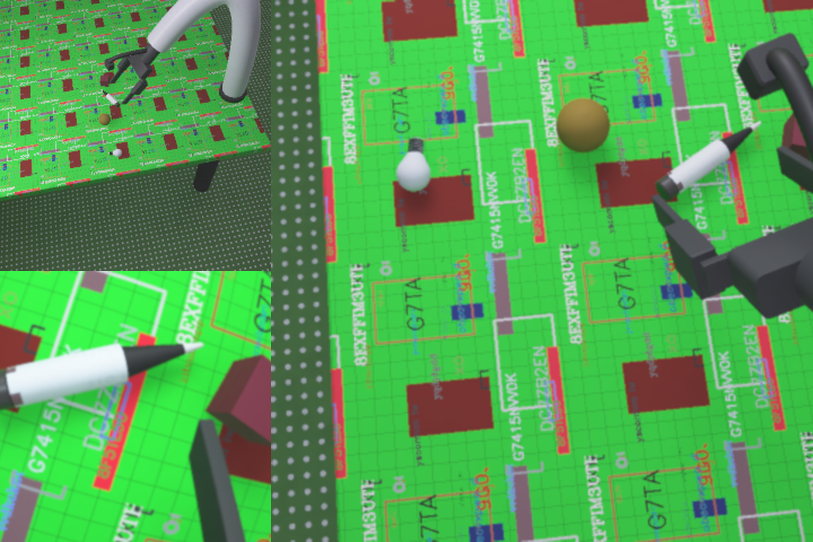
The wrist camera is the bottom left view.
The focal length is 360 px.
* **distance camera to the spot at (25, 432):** 0.155 m
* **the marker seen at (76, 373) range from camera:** 0.142 m
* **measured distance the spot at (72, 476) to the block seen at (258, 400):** 0.088 m
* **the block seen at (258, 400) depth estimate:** 0.144 m
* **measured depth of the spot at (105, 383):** 0.148 m
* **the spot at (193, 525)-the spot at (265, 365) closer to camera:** The spot at (265, 365)
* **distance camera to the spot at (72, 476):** 0.160 m
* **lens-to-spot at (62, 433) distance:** 0.158 m
